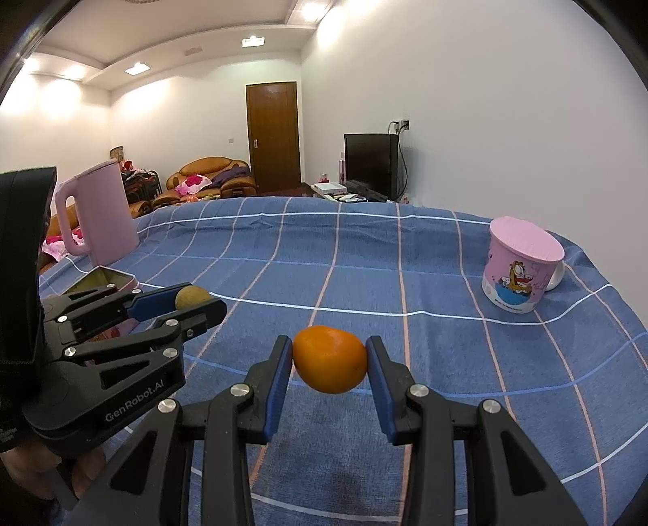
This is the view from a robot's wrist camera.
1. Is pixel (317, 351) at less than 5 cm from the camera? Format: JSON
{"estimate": false}
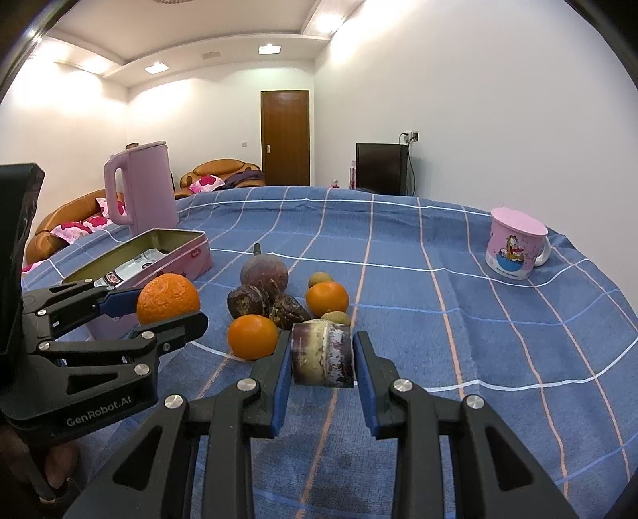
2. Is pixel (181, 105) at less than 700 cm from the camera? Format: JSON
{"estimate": true}
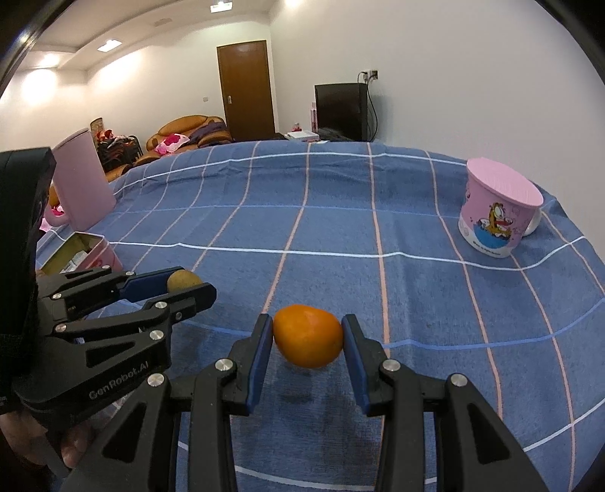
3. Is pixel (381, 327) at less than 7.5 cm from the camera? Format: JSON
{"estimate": false}
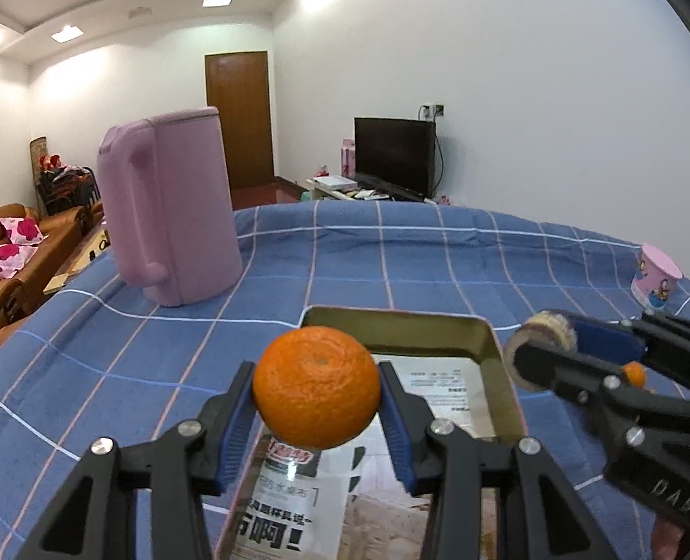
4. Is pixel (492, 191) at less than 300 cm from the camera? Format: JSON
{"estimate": true}
